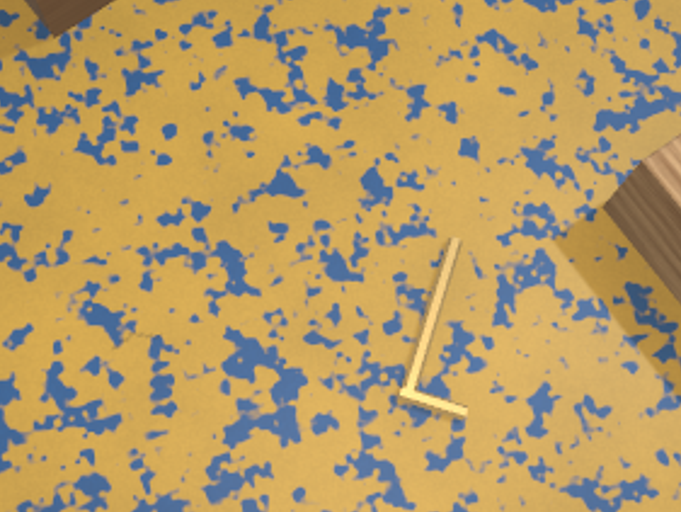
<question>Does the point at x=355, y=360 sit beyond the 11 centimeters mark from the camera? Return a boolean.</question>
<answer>True</answer>
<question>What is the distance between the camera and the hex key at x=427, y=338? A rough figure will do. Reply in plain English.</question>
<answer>From the look of it, the hex key at x=427, y=338 is 16 centimeters from the camera.</answer>
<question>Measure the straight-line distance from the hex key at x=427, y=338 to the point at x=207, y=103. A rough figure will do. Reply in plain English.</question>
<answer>The point at x=207, y=103 lies at a distance from the hex key at x=427, y=338 of about 7 centimeters.</answer>
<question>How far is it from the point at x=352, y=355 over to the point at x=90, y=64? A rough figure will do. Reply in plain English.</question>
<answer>In the real scene, the point at x=352, y=355 and the point at x=90, y=64 are separated by 8 centimeters, point to point.</answer>
